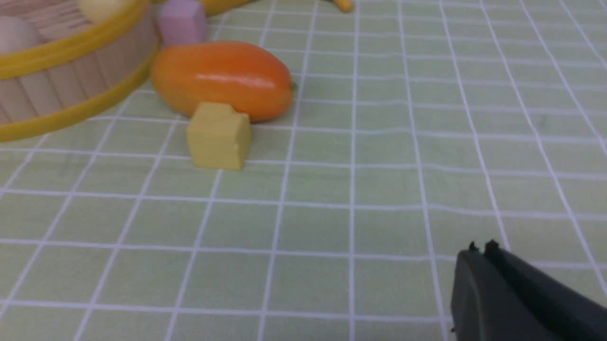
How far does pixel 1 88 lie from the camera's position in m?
0.315

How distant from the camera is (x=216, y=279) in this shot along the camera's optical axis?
25.6cm

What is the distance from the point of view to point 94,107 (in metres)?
0.360

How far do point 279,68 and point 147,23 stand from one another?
0.142m

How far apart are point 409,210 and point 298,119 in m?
0.125

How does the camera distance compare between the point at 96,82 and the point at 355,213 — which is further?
the point at 96,82

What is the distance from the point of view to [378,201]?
0.974 ft

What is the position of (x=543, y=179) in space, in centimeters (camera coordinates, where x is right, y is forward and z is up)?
(16.5, 30.9, -0.1)

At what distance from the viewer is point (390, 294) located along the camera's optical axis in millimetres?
247

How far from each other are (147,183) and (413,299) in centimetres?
20.0

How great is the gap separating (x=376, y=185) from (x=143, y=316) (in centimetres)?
17.0

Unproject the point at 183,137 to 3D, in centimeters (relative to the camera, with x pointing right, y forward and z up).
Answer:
(-10.4, 34.6, 3.3)

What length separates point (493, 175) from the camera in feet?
1.026

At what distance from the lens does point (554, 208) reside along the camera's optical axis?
291 millimetres

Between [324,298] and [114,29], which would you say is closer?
[324,298]

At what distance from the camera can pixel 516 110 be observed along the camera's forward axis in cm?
36.5

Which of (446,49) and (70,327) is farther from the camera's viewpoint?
(446,49)

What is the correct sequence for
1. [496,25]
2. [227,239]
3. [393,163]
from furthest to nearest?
[496,25], [393,163], [227,239]

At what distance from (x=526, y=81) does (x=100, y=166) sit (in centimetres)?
36.9

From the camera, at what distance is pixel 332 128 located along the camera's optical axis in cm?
35.2

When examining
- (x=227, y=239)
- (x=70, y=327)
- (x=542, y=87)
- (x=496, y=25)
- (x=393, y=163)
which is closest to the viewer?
(x=70, y=327)

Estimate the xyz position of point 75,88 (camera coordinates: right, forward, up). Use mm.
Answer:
(-187, 341, 71)

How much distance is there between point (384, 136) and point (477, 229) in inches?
4.15
